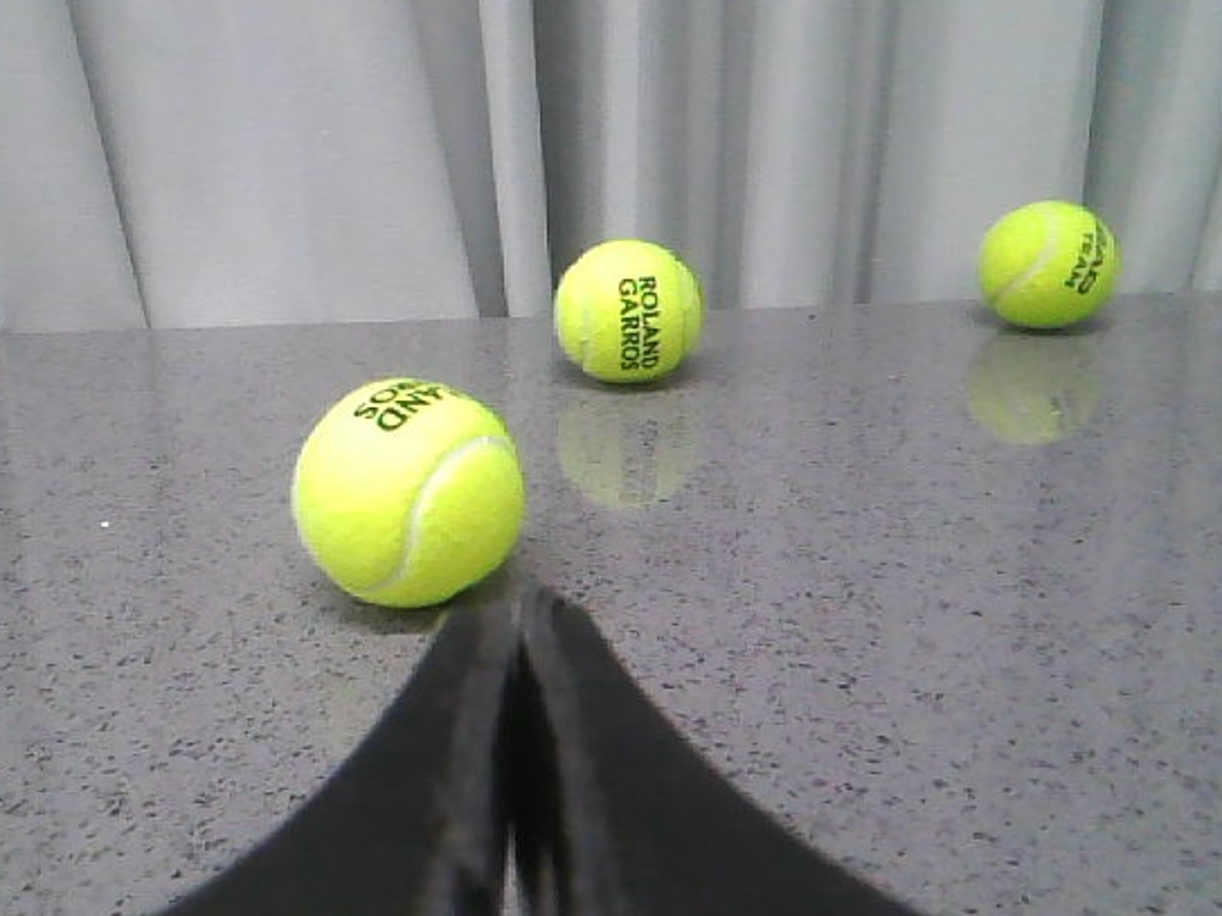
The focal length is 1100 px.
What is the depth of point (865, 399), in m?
0.496
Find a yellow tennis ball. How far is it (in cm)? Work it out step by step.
Position in the image: (408, 491)
Edge pixels: (291, 494), (525, 494)
Span in the image = 525 − 291 = 234 px
Physical span ≈ 6.8 cm
Distance = focal length × physical span ÷ span in the image = 1100 × 6.8 ÷ 234 = 32.0 cm
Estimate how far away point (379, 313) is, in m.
0.663
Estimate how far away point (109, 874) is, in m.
0.238
